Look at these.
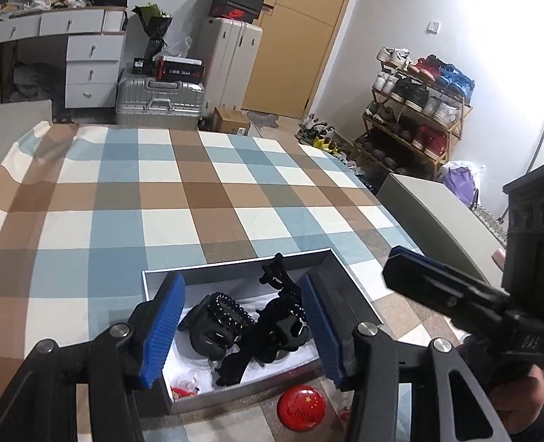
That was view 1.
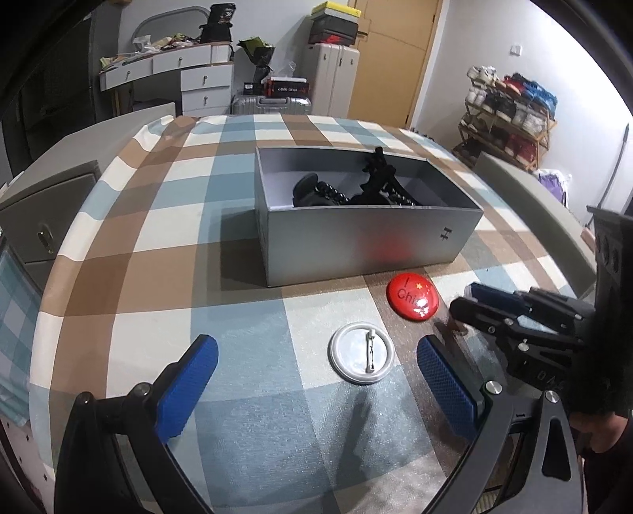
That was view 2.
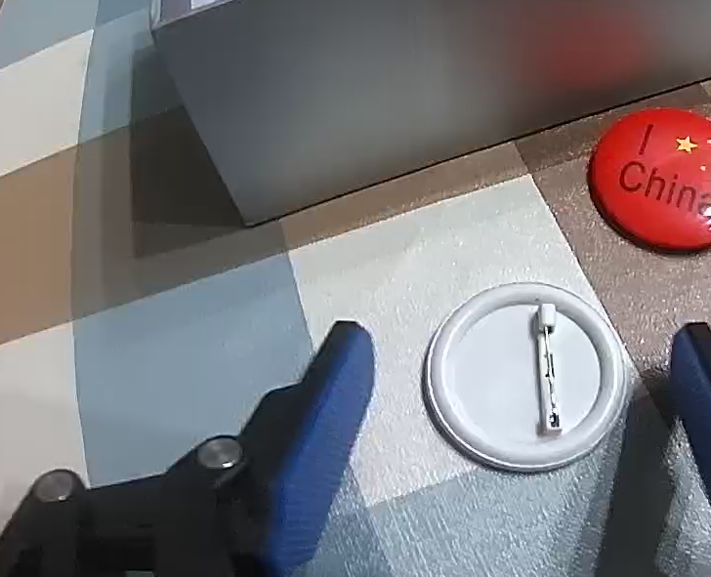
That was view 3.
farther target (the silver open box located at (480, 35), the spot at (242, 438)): The silver open box located at (480, 35)
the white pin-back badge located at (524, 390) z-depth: 12 cm
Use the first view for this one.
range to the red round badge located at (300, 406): 19 cm
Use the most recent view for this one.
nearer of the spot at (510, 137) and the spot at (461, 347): The spot at (461, 347)
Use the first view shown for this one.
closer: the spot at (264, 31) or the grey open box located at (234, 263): The grey open box located at (234, 263)
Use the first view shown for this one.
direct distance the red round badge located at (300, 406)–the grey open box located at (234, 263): 14 cm
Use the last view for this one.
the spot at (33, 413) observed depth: 14 cm
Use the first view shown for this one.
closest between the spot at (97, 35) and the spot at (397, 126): The spot at (97, 35)
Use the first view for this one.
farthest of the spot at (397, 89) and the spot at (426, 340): The spot at (397, 89)
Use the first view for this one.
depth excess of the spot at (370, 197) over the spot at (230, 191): 17 cm
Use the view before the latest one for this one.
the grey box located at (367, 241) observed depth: 16 cm
